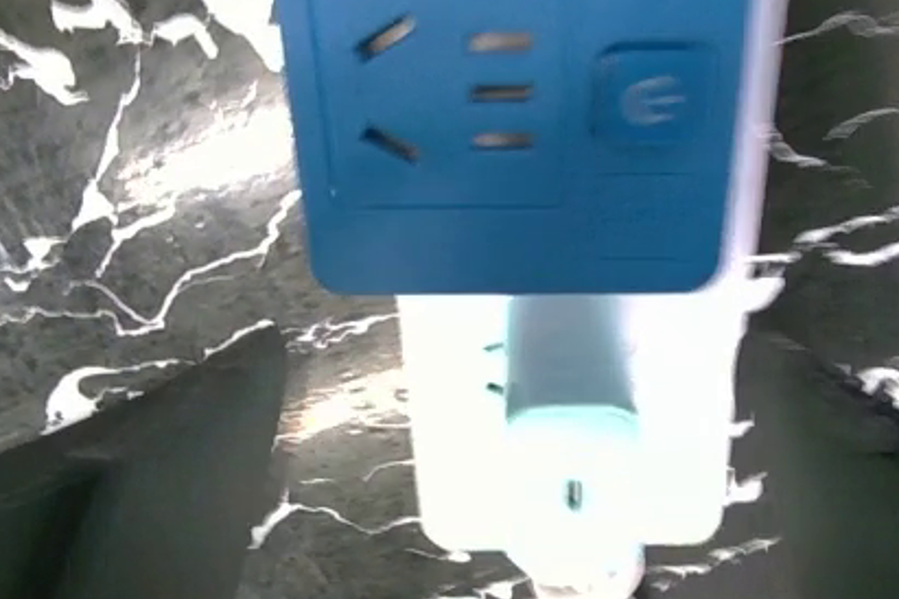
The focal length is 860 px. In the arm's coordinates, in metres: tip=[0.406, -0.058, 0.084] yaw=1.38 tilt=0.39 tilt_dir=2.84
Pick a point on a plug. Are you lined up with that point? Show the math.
Plug: pixel (512, 18)
Where the gripper would land: (507, 197)
Gap right in the image ≈ -0.002 m
Gap up in the image ≈ 0.063 m
Image right, in the arm's axes = (cos(yaw), sin(yaw)) = (cos(1.38), sin(1.38)) = (0.190, 0.982)
Image up, in the arm's axes = (-sin(yaw), cos(yaw)) = (-0.982, 0.190)
Move = gap right × image right + gap up × image up = -0.002 × (0.190, 0.982) + 0.063 × (-0.982, 0.190) = (-0.062, 0.010) m
Goal = tip + move = (0.406, -0.058) + (-0.062, 0.010) = (0.344, -0.048) m
Length of the move = √((-0.062)² + 0.010²) = 0.063 m
Lined up (within 0.02 m)? 0.063 ≥ 0.02, so no
